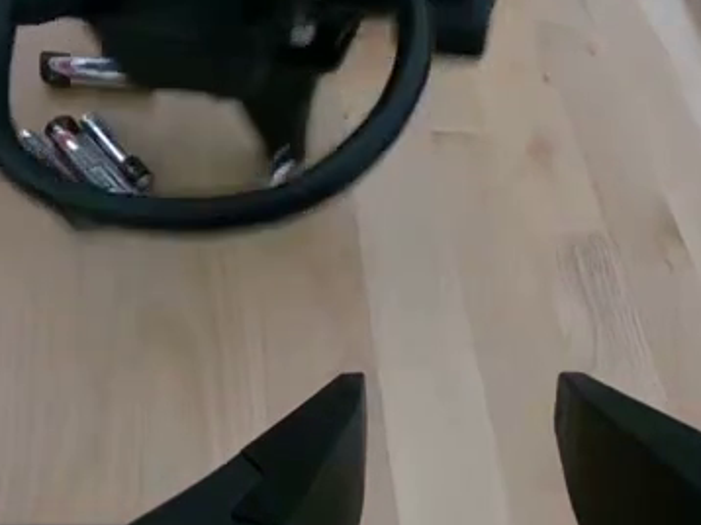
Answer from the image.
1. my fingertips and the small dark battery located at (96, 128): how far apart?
Roughly 24.3 cm
